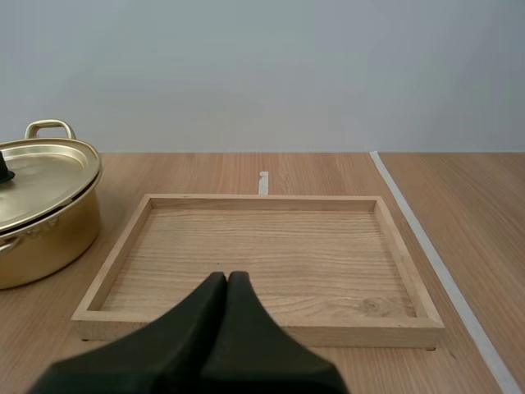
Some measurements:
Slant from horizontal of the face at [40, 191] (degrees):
8
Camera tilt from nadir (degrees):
55
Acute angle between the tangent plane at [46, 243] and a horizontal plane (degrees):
77
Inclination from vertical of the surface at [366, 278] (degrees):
89
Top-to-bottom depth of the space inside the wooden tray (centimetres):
1.5
